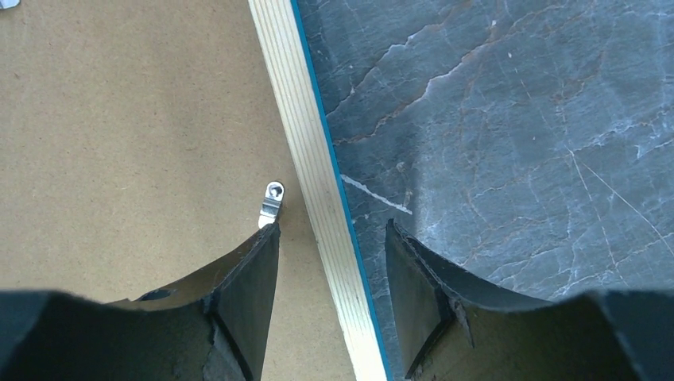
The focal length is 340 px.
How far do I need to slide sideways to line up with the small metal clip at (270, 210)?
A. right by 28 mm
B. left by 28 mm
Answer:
B.
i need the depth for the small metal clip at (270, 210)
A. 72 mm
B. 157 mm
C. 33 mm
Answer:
B.
